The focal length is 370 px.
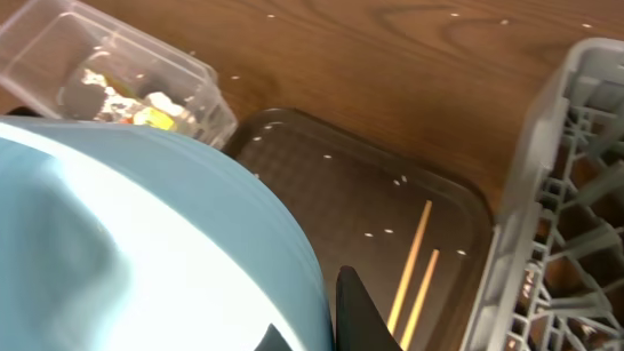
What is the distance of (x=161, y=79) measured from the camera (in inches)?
20.23

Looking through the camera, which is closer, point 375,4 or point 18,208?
point 18,208

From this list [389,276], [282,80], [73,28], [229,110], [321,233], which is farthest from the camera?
[73,28]

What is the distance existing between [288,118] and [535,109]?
26.8 centimetres

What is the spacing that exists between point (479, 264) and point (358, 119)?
0.664 feet

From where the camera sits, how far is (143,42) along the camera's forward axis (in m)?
0.45

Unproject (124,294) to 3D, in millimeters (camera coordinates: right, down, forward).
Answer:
(-63, 40, 128)

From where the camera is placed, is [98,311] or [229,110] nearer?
[98,311]

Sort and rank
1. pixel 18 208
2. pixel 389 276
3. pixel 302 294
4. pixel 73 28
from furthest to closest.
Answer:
pixel 73 28, pixel 389 276, pixel 18 208, pixel 302 294

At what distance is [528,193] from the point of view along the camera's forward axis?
0.905 feet

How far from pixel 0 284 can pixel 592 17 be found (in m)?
0.56

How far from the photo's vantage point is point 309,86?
1.523 ft

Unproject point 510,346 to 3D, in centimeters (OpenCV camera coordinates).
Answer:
(17.1, 14.7, 31.4)

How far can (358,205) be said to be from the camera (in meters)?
0.39

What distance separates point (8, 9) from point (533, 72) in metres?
0.83

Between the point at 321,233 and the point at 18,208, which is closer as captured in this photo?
the point at 18,208

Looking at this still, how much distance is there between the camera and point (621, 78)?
311 millimetres

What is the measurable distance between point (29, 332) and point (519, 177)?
0.34m

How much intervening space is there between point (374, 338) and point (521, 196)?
282 millimetres

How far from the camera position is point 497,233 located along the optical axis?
0.32 metres

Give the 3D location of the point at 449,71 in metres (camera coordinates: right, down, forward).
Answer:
(0.164, -0.124, 0.430)

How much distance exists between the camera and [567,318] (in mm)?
305

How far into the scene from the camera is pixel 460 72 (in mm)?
427
